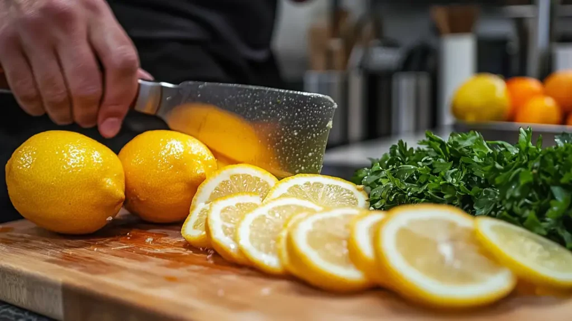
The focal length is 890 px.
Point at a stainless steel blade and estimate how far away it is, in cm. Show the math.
Pixel: (246, 122)
Opposite edges: (138, 96), (327, 141)
Apparent span = sqrt((327 - 138)^2 + (141 - 96)^2) = 194 px
Real span: about 12.6 cm
Distance = focal length * real span / apparent span = 890 * 12.6 / 194 = 57.8 cm
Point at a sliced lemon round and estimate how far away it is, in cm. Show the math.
Pixel: (439, 257)
Opposite edges: (381, 225), (505, 295)
Apparent span = sqrt((505 - 381)^2 + (295 - 225)^2) = 142 px
Real span: about 6.8 cm
Distance = focal length * real span / apparent span = 890 * 6.8 / 142 = 42.6 cm
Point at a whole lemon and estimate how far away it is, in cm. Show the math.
Pixel: (65, 182)
Opposite edges: (5, 165), (123, 199)
Apparent span = sqrt((123 - 5)^2 + (199 - 165)^2) = 123 px
Real span: about 7.1 cm
Distance = focal length * real span / apparent span = 890 * 7.1 / 123 = 51.4 cm
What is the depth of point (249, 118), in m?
0.57
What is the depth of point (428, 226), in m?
0.44
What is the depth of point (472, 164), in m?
0.51
